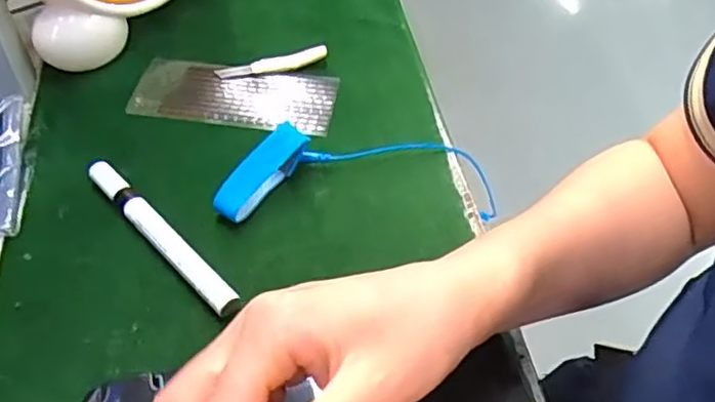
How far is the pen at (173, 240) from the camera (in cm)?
39.6
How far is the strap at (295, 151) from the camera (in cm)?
44.1
